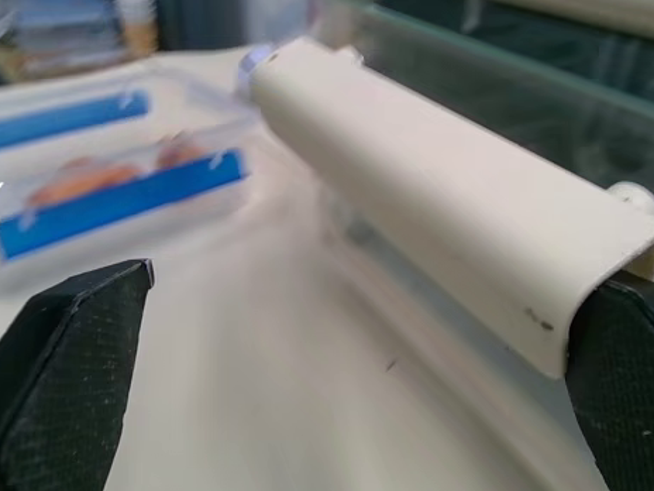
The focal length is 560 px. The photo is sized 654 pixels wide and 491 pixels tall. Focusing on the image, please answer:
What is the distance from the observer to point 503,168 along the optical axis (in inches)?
4.13

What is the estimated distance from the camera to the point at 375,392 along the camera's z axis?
0.835ft

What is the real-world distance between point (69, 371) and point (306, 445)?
17.9 cm

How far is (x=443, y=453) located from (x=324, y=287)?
4.72 inches

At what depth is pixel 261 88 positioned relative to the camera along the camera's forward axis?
172 mm

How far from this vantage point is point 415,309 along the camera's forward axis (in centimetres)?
25.3

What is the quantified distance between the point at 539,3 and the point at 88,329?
170 millimetres

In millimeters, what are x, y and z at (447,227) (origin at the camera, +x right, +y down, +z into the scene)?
(23, -3, 105)

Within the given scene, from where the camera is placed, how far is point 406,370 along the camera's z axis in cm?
26.5

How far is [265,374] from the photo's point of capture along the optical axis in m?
0.264

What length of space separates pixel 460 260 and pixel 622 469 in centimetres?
4.3

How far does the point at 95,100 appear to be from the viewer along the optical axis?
41.4cm

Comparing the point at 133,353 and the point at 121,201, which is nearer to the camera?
the point at 133,353

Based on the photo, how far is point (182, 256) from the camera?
0.346m

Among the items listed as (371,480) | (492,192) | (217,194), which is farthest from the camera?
(217,194)

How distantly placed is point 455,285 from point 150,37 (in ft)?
3.539

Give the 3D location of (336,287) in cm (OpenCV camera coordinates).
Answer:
(0.5, 2.3, 31.8)

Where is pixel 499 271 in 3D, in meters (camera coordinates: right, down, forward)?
(0.028, 0.004, 0.091)

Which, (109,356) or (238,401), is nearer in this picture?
(109,356)

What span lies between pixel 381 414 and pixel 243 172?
0.614ft

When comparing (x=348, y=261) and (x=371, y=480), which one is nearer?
(x=371, y=480)

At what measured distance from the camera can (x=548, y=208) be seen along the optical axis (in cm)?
9.2

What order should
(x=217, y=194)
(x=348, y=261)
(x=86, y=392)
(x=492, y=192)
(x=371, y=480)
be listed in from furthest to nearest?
1. (x=217, y=194)
2. (x=348, y=261)
3. (x=371, y=480)
4. (x=492, y=192)
5. (x=86, y=392)
